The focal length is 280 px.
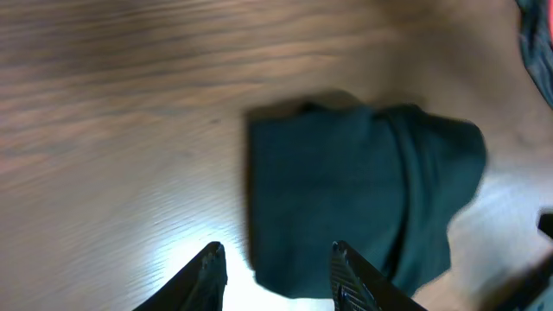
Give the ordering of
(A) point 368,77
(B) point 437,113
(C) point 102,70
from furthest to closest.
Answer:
(B) point 437,113 > (A) point 368,77 > (C) point 102,70

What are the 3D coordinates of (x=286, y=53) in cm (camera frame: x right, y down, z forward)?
(0.8, -10.2, 28.1)

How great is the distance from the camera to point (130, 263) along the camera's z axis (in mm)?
232

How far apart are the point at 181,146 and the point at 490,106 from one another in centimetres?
40.9

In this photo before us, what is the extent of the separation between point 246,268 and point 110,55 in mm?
221

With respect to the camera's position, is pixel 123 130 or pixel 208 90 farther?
pixel 208 90

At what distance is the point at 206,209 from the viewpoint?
0.833 ft

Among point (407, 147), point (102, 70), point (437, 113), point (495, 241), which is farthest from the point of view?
point (495, 241)

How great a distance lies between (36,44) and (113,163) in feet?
0.343

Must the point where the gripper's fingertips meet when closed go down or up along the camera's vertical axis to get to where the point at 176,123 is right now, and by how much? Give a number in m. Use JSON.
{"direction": "up", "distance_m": 0.062}

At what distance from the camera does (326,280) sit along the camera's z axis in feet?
0.736

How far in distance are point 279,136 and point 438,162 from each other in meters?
0.158

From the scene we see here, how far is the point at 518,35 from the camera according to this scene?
1.333ft

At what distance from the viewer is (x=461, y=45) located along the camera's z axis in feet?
1.204

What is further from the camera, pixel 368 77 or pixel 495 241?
pixel 495 241

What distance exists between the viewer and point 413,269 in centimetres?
27.1

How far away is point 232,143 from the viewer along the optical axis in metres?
0.262

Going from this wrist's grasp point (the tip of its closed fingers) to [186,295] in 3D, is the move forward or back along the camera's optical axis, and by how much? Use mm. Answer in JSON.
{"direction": "back", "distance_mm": 35}

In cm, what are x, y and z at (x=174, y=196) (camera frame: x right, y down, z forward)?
(-9.1, 3.5, 24.4)

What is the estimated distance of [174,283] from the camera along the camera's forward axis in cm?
6.4

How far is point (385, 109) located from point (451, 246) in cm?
20.5

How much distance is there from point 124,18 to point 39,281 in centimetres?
21.7

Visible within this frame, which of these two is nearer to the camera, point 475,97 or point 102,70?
point 102,70

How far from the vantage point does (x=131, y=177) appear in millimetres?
233

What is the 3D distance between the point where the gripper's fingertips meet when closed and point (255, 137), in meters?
0.161

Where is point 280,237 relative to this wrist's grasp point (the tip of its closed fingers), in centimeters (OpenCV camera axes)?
(0.2, 3.3, 13.5)

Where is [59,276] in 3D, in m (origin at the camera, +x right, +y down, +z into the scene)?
(-0.170, 0.093, 0.215)
